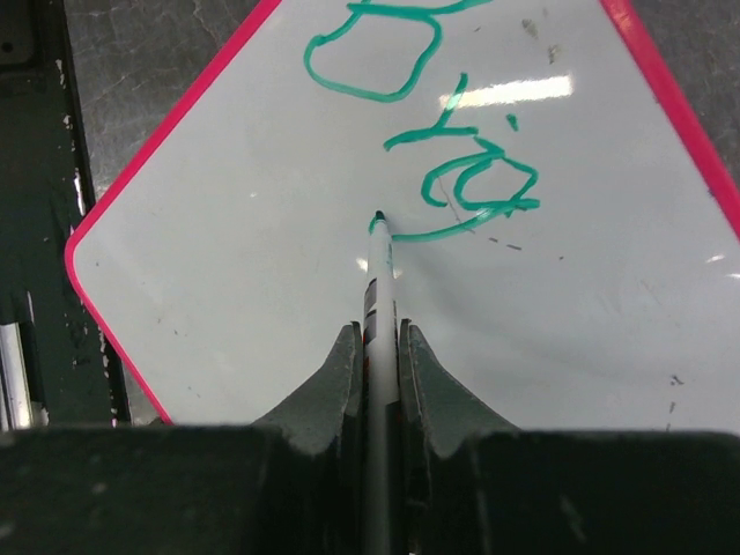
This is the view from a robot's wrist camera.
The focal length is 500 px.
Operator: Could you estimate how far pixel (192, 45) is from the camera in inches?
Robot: Roughly 13.0 inches
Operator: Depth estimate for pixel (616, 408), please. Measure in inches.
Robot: Roughly 6.8 inches
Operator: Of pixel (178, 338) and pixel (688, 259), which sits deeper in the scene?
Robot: Pixel (178, 338)
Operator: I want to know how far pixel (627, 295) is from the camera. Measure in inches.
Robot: Roughly 6.3 inches
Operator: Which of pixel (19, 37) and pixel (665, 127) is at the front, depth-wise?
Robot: Pixel (665, 127)
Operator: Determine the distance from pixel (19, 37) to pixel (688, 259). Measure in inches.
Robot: Roughly 14.9 inches
